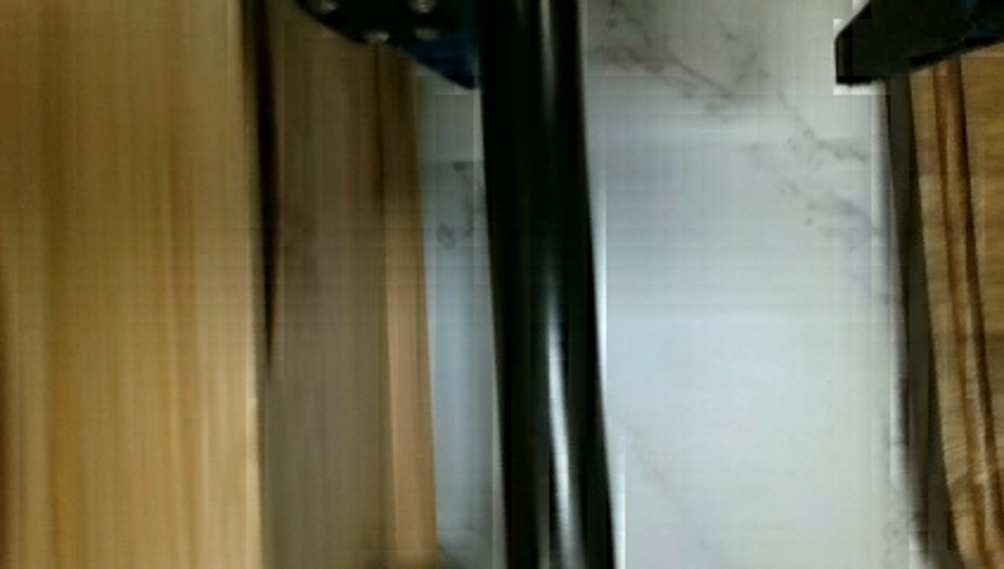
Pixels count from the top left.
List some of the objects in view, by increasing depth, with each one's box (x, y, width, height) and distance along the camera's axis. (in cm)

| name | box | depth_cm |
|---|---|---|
| light wooden board | [0, 0, 260, 569] | 10.2 |
| black metal pole | [478, 0, 135, 569] | 13.4 |
| light wooden board | [265, 0, 173, 569] | 15.8 |
| light wooden board | [912, 50, 92, 519] | 20.8 |

